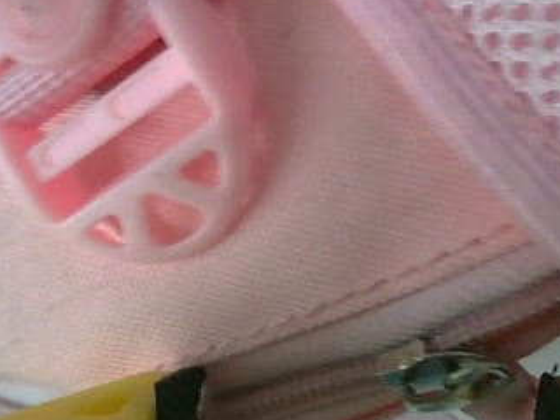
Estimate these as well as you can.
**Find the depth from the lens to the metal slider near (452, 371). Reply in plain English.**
Somewhere near 9.1 centimetres.

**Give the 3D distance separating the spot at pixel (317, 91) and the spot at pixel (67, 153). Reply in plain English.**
About 3.2 centimetres.

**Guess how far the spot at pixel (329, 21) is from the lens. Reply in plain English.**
8.5 centimetres.

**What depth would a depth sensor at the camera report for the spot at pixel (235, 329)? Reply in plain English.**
It's about 9.5 centimetres away.

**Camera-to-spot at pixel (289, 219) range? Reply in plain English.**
Somewhere near 8.9 centimetres.

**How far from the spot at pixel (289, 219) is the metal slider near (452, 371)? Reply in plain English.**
3.0 centimetres or so.

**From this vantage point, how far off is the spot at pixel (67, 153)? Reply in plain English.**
I'd estimate 8.8 centimetres.

